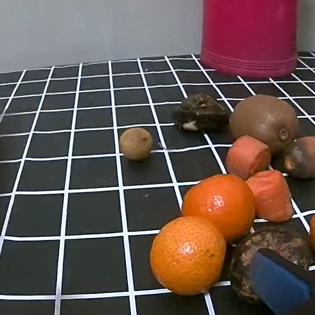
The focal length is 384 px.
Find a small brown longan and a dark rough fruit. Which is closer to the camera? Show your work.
Small brown longan: at (136, 144), depth ≈ 29.5 cm
Dark rough fruit: at (276, 239), depth ≈ 18.3 cm
Comparison: 18.3 < 29.5
Answer: dark rough fruit
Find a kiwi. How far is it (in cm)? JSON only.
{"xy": [263, 123], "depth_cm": 27.7}
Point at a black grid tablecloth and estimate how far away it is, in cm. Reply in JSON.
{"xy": [75, 215], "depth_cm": 25.2}
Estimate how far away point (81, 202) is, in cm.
26.5
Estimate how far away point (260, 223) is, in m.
0.236
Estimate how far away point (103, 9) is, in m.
0.517
